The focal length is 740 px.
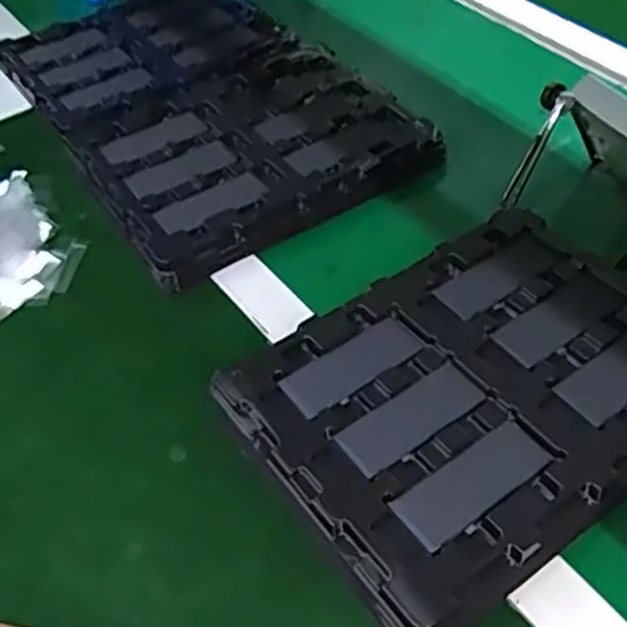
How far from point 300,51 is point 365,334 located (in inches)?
14.88

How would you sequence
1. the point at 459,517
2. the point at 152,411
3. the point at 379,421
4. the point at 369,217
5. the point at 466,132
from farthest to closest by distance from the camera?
the point at 466,132 > the point at 369,217 > the point at 152,411 > the point at 379,421 > the point at 459,517

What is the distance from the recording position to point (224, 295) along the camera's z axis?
0.59 metres

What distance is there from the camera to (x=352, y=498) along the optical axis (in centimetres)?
41.0

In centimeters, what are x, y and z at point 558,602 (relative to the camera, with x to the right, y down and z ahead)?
(13.7, 16.2, 38.9)

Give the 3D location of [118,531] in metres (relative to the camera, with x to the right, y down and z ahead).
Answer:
(-0.121, 0.136, 0.460)

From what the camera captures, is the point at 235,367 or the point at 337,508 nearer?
the point at 337,508

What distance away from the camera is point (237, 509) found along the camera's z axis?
46.1 centimetres

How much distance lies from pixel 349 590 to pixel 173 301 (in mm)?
275

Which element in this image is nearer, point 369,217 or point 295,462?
point 295,462

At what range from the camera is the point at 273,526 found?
44.8 cm

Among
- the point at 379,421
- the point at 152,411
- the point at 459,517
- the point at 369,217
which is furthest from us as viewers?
the point at 369,217

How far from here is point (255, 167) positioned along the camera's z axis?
65.2cm

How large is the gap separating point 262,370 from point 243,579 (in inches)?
5.20

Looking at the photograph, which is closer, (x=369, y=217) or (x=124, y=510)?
(x=124, y=510)

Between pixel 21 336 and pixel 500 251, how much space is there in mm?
367

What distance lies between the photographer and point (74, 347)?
56.7 cm

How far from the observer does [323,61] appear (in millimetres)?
760

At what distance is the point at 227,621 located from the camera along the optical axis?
1.351ft

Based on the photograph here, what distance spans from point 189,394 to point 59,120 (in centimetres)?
38.1

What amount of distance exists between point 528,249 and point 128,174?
35.1 centimetres

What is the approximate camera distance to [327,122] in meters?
0.69

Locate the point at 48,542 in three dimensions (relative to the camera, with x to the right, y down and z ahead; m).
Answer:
(-0.161, 0.140, 0.453)
